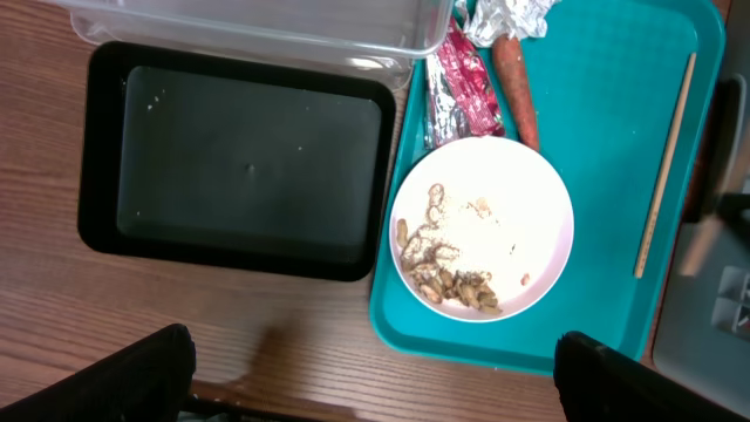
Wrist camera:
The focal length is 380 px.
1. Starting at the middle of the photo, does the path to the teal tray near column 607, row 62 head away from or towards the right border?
towards
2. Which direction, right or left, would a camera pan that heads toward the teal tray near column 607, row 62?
right
